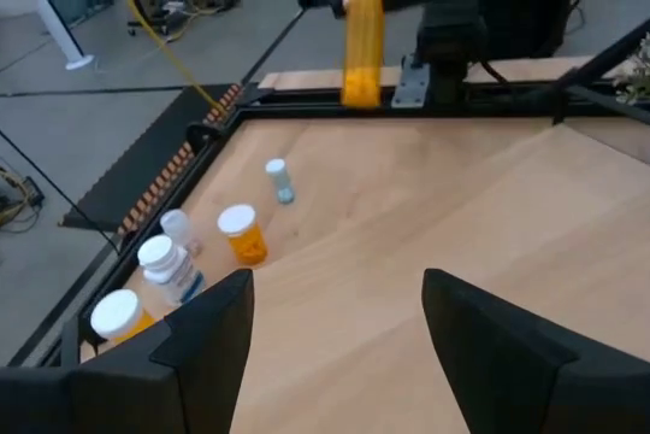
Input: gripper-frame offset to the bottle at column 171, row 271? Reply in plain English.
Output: It's 15.2 cm left, 14.0 cm down and 27.9 cm forward.
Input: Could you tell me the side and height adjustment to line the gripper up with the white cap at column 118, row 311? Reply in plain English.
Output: Shift 10.6 cm left and 5.8 cm down.
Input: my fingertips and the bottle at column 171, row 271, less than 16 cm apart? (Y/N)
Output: N
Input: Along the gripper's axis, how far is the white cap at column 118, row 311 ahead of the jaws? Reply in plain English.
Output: 7.7 cm more.
